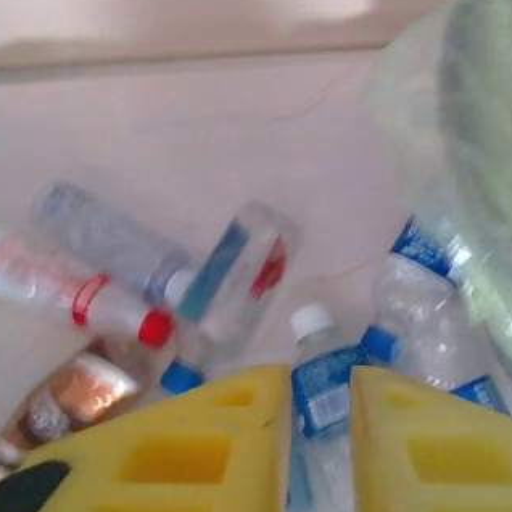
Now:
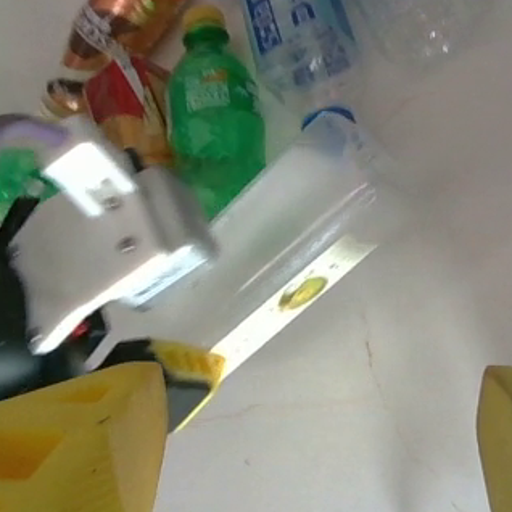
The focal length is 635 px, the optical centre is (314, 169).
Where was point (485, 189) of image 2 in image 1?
out of view
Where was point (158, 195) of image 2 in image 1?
out of view
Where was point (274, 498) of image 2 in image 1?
out of view
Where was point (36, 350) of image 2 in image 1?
out of view
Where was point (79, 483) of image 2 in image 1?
on the gripper
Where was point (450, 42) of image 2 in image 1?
out of view
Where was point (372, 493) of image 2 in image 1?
out of view
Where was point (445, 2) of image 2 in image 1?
hidden
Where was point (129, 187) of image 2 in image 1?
out of view
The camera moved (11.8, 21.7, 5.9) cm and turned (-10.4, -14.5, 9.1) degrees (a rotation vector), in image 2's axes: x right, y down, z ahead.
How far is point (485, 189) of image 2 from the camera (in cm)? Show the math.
Match in image 1: out of view, so can't triangulate
Depth by eye: about 34.3 cm
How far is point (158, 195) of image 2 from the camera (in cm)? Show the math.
Match in image 1: out of view, so can't triangulate
Depth by eye: about 23.6 cm
